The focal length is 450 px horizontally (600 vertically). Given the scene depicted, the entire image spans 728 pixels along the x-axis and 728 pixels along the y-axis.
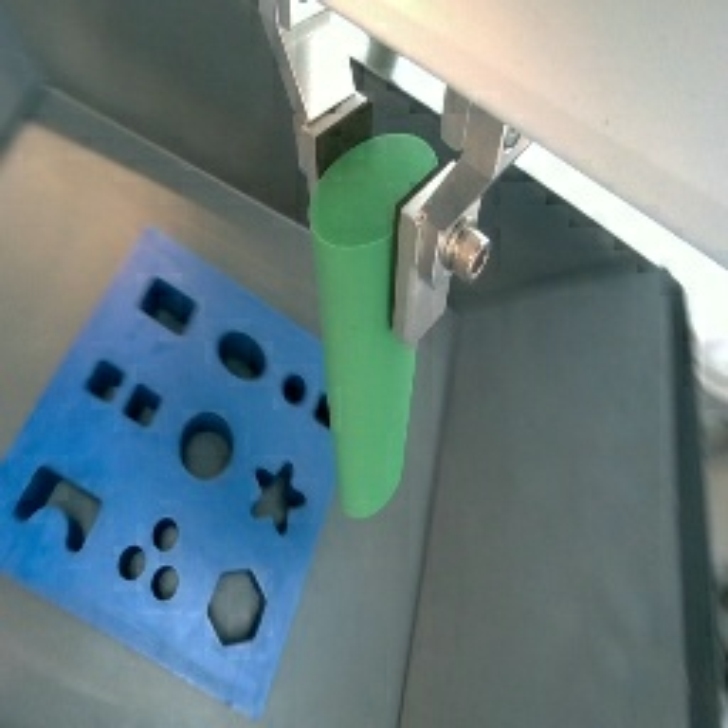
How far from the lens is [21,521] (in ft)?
1.028

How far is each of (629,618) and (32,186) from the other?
59.4 cm

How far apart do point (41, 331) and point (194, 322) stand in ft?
0.461

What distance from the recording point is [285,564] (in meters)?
0.355

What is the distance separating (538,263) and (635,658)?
11.16 inches

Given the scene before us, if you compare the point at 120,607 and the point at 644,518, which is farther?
the point at 644,518

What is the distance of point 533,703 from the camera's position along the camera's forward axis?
0.342m

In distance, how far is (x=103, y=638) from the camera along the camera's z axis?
0.346 m

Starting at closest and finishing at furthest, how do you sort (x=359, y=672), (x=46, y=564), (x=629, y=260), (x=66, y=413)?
1. (x=46, y=564)
2. (x=66, y=413)
3. (x=359, y=672)
4. (x=629, y=260)

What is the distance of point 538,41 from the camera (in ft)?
0.223

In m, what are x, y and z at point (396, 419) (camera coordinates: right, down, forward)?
(0.016, 0.017, 0.179)

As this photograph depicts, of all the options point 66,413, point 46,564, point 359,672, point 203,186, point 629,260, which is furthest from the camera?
point 203,186

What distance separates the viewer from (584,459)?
0.393m

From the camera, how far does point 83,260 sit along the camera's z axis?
16.54 inches

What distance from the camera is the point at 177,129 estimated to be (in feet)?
1.513

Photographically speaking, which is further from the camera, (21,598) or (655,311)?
(655,311)

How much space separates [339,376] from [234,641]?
0.845ft

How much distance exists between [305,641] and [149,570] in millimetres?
144

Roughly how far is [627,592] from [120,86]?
1.879 ft

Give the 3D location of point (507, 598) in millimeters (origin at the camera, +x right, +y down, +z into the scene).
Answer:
(132, 153, 382)

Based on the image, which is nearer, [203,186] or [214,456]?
[214,456]

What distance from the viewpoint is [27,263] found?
0.404m

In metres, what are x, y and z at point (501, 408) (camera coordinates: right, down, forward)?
(0.150, 0.034, 0.456)
